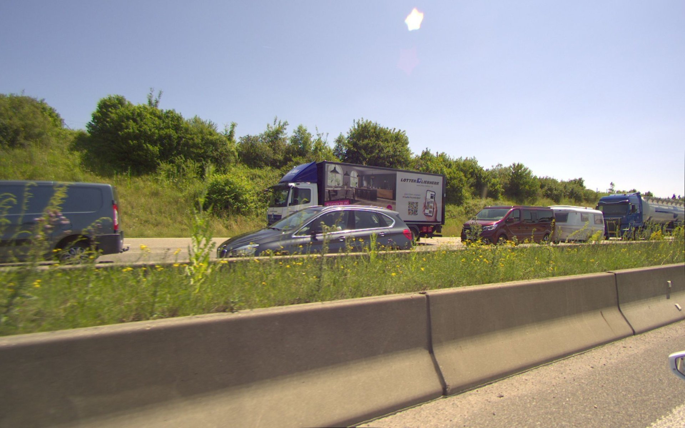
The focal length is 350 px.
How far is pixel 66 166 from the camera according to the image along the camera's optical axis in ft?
78.2

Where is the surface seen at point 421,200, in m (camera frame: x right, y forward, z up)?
(3.92, 18.04, 0.77)

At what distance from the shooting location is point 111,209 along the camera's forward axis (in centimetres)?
816

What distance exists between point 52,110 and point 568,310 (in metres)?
40.7

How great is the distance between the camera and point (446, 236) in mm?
4790

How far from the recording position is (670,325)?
16.6 feet

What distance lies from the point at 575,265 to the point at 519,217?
12.9 meters

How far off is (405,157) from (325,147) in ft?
31.4

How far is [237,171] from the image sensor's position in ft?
94.9

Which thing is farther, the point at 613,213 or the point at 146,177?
the point at 613,213

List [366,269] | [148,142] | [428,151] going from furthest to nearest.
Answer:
[428,151] → [148,142] → [366,269]

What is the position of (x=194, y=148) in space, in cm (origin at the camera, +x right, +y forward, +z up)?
(-1203, 2813, 521)

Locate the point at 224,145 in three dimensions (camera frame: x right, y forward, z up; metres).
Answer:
(-10.08, 29.32, 5.70)

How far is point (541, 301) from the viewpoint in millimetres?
4034

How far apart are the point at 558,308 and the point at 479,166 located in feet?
144

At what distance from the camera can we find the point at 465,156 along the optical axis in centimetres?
4884

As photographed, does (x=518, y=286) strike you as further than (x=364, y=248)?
No

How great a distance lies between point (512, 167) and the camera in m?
49.5

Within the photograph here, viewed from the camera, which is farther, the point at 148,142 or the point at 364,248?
the point at 148,142

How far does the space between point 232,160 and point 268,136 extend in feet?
15.3

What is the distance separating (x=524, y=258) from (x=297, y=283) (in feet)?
12.9

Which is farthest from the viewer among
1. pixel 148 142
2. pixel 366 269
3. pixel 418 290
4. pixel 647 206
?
pixel 647 206

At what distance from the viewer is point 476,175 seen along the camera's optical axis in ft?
148
